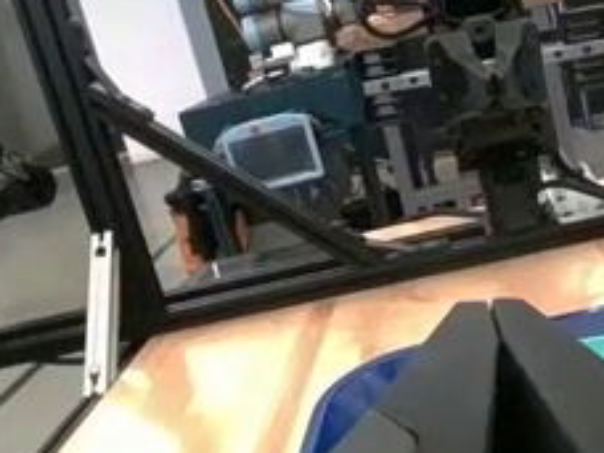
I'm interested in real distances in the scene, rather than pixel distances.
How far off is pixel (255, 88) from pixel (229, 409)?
2.11 metres.
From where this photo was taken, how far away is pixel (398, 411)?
0.07 metres.
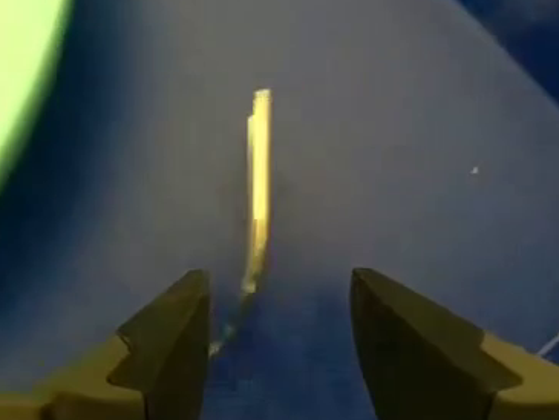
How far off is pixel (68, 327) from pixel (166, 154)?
0.05 metres.
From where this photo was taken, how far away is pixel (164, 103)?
0.13 metres.
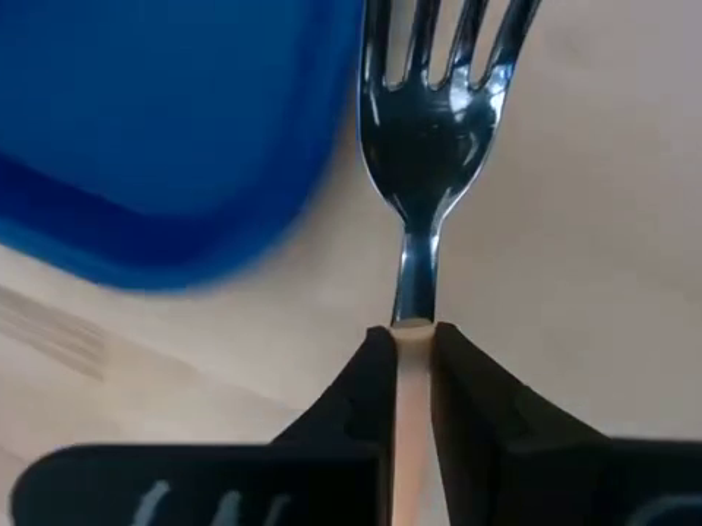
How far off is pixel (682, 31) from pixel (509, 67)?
0.04 metres.
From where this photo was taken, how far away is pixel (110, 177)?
0.16 metres.
